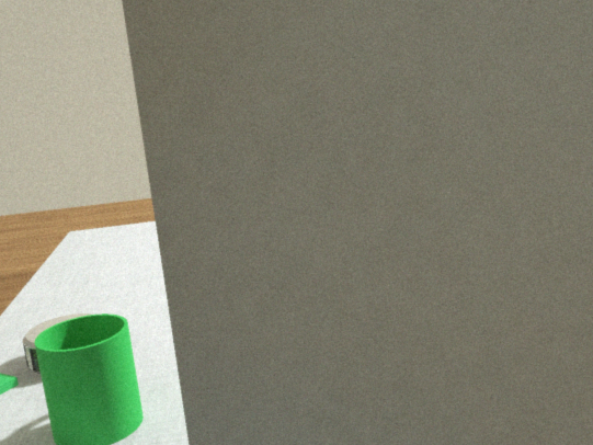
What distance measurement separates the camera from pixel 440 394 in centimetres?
36.7

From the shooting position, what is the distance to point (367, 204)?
1.162ft

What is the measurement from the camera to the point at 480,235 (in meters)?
0.34

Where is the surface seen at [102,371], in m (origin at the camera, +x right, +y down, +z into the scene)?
(-0.158, 0.121, 0.612)

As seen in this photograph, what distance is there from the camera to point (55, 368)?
0.61m

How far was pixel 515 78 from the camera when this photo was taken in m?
0.31

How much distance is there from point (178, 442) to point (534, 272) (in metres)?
0.39

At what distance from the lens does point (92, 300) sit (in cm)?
97.8

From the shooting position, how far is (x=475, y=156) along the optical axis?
0.33 meters

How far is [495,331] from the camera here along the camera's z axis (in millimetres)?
346

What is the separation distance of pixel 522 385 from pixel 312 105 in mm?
170

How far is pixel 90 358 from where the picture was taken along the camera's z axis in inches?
23.83

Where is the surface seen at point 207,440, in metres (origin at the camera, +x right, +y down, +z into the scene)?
(-0.052, 0.128, 0.439)

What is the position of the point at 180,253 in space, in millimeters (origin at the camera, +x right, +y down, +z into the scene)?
(-64, 17, 409)
